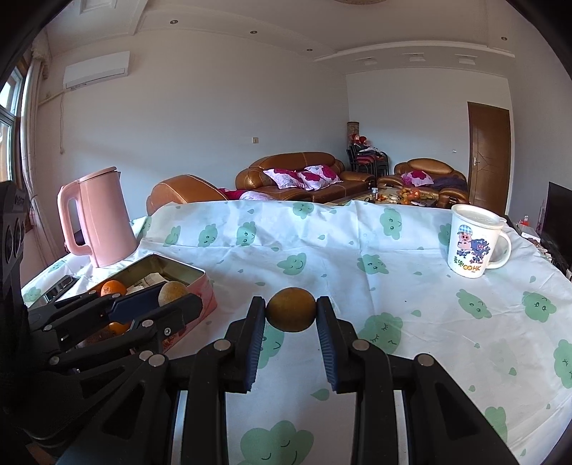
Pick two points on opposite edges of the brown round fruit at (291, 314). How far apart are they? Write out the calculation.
Physical size ~ 2.5 cm
Opposite edges: (291, 287), (291, 332)
Apparent size = 332 - 287 = 45 px
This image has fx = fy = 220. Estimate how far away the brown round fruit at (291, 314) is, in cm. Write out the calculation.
Distance from the camera = focal length * physical size / apparent size = 220 * 2.5 / 45 = 12.2 cm
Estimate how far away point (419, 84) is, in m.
2.749
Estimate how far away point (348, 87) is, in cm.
375.9
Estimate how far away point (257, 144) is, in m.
2.836
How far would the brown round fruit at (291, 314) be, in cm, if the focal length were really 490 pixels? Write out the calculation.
Distance from the camera = focal length * physical size / apparent size = 490 * 2.5 / 45 = 27.2 cm
